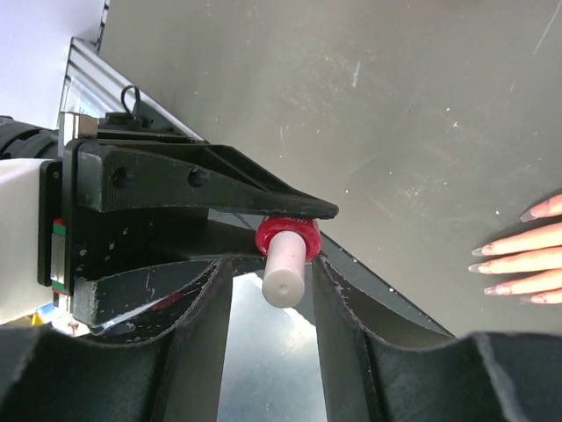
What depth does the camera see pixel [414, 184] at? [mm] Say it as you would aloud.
three hundred sixty-seven millimetres
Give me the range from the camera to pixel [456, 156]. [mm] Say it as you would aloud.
three hundred forty-one millimetres
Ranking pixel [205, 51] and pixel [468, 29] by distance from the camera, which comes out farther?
pixel [205, 51]
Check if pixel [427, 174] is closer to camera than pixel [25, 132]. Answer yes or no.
no
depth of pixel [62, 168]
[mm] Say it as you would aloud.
one hundred twenty-six millimetres
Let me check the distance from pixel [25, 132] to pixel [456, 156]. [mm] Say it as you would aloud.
three hundred forty-nine millimetres
